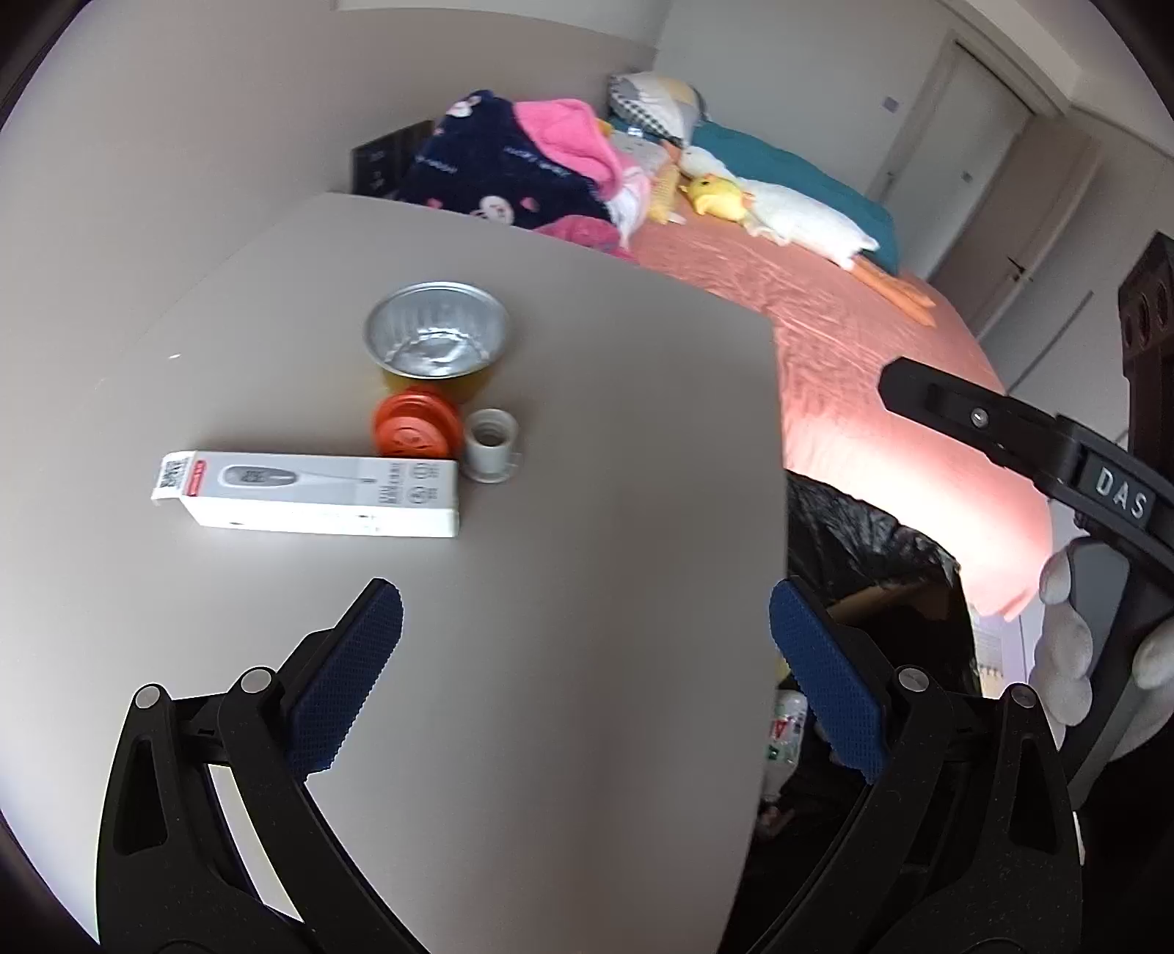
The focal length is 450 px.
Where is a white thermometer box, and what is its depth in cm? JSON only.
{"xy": [309, 494], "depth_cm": 16.9}
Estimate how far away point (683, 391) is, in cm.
29.9
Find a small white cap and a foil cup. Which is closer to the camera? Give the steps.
Small white cap: pixel (492, 445), depth ≈ 22.3 cm
Foil cup: pixel (437, 340), depth ≈ 26.7 cm
Comparison: 22.3 < 26.7
Answer: small white cap
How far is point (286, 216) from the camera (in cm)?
32.7
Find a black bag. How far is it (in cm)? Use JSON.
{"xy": [866, 536], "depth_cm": 41.4}
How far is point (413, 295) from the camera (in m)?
0.244
